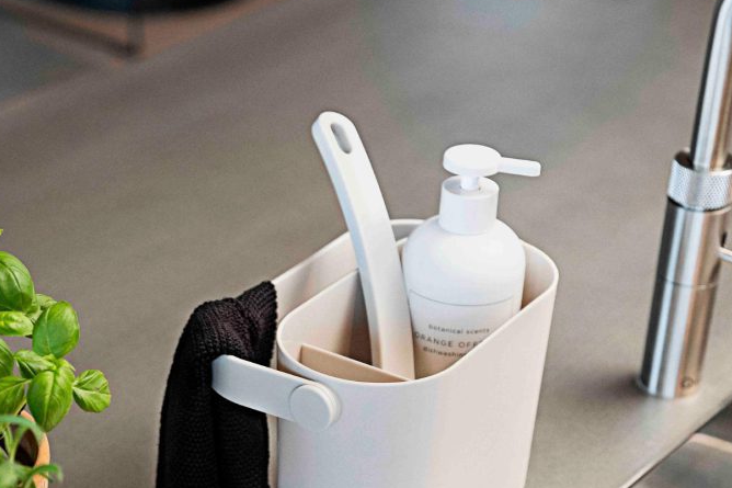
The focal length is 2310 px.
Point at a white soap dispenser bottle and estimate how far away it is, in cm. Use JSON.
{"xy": [465, 261], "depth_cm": 116.8}
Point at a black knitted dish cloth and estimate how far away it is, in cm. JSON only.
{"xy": [216, 441], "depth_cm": 117.7}
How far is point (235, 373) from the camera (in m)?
1.134
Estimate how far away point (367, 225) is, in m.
1.169
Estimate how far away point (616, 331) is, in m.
1.510
